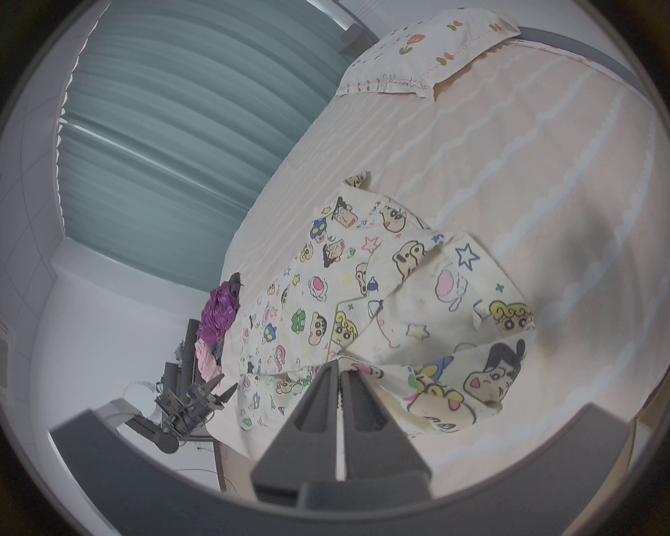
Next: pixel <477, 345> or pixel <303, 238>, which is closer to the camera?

pixel <477, 345>

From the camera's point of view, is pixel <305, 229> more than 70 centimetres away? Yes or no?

no

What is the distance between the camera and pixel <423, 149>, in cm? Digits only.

23.5

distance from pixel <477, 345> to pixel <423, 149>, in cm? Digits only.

27.6

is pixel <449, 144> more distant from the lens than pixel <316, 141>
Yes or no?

no

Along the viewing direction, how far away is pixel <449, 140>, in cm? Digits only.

20.1

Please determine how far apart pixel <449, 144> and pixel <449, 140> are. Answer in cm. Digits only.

1.0

